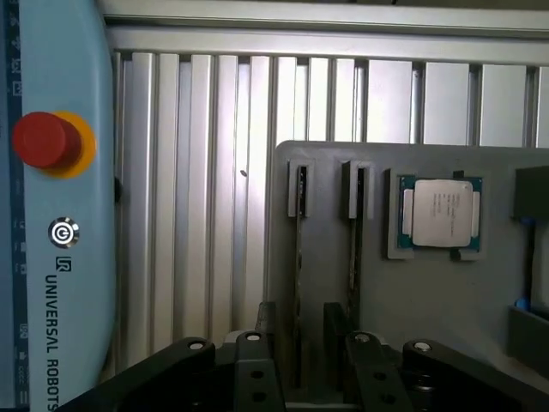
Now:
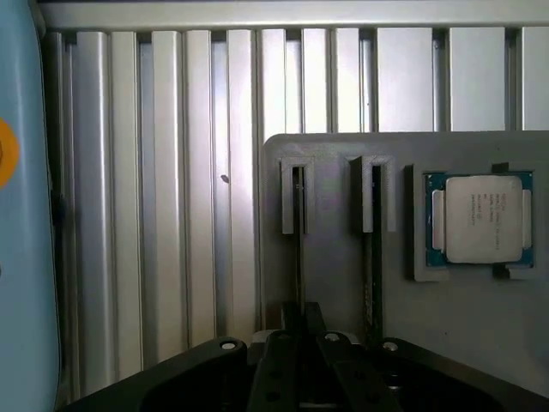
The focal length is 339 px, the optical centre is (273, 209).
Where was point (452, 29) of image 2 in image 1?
[428, 63]
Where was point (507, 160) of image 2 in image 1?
[462, 168]
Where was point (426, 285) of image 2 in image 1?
[396, 262]
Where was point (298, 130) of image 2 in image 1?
[303, 138]
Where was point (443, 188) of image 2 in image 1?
[412, 188]
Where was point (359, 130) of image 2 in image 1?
[351, 139]
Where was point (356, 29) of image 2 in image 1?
[352, 60]
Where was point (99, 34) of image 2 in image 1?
[150, 55]
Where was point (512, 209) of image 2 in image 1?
[464, 206]
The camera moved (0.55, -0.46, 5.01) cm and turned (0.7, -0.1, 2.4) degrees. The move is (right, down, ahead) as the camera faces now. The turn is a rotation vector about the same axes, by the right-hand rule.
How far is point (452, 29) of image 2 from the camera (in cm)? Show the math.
In image 1: (428, 63)
Lens distortion: small
With the camera's turn undone = (428, 63) rotated by (-0.7, 0.1, -2.4) degrees = (422, 61)
Disparity in y = 61 - 29 = 32 px
Pixels from centre = 61 - 209 = -148 px
Depth = (focal length · move down - pixels from centre · move ahead) / disparity = (339 · (-0.46) - (-148) · 5.01) / 32 = (-155.94 - (-741.48)) / 32 = 585.54 / 32 = 18.3 cm
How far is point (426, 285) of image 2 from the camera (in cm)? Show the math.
In image 1: (396, 262)
Lens distortion: small
With the camera's turn undone = (396, 262) rotated by (-0.7, 0.1, -2.4) degrees = (399, 261)
Disparity in x = 399 - 426 = -27 px
Pixels from centre = 399 - 273 = 126 px
Depth = (focal length · move right - pixels from centre · move ahead) / disparity = (339 · 0.55 - 126 · 5.01) / (-27) = (186.45 - 631.26) / (-27) = -444.81 / (-27) = 16.5 cm
